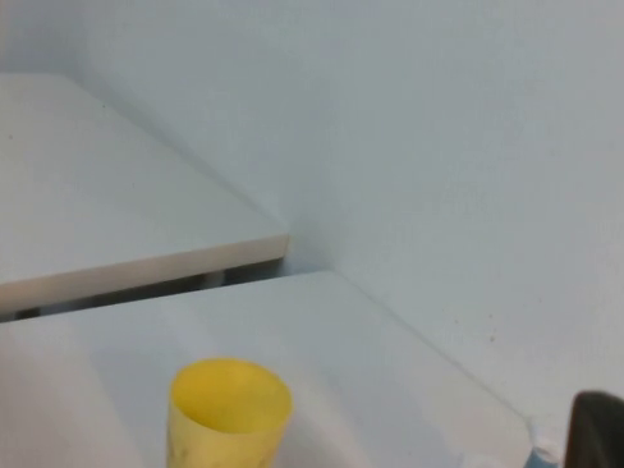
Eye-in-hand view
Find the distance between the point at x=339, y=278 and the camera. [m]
0.860 meters from the camera.
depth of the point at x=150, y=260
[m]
Roughly 0.817 meters from the viewpoint.
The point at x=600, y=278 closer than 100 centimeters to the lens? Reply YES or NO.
YES
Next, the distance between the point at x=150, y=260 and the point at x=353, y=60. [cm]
I'd say 29.6 centimeters.
